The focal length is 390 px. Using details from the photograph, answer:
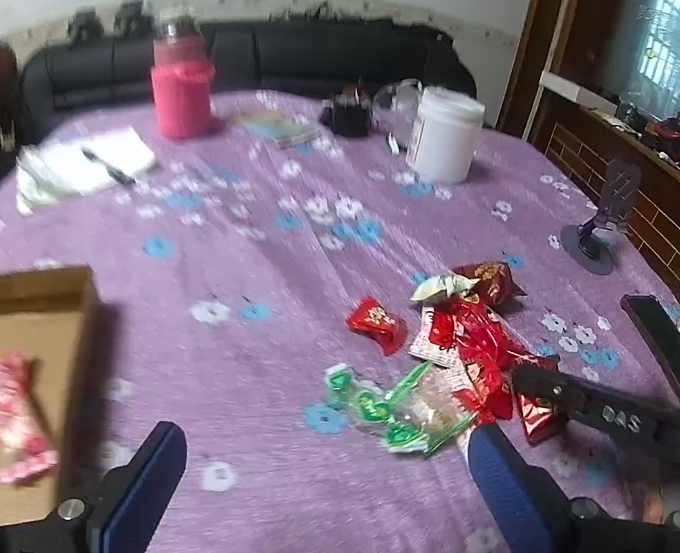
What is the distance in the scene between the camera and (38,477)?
0.484 feet

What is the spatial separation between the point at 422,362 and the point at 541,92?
59.10 inches

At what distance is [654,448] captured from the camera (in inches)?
4.62

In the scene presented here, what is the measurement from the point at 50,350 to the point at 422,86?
149.8 cm

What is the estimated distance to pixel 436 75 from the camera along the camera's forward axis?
1.413m

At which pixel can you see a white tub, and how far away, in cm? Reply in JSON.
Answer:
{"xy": [444, 135], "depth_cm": 44.1}

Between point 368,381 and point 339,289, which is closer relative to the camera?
point 368,381

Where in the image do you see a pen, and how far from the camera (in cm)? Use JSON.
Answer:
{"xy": [118, 175], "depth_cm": 39.5}

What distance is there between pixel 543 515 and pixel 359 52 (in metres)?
1.554

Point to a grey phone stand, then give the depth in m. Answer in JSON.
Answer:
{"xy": [603, 221], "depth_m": 0.371}

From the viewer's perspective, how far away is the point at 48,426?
0.172 m

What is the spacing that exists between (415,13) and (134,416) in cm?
180.7

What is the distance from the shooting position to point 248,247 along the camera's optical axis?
0.319 meters

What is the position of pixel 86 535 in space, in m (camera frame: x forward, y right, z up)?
(0.055, -0.052, -0.052)

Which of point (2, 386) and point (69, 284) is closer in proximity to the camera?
point (2, 386)

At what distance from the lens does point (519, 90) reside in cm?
144.2

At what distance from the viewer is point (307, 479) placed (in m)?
0.187

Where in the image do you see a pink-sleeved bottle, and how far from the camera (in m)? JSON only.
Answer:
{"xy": [181, 94], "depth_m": 0.440}

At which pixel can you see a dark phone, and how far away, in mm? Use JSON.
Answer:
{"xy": [658, 336], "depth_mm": 314}

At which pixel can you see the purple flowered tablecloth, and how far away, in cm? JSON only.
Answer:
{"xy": [269, 285], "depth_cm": 29.1}

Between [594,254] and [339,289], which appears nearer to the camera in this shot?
[339,289]

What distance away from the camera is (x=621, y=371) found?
0.278 m

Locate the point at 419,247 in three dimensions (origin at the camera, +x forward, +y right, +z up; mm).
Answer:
(342, 70, 26)
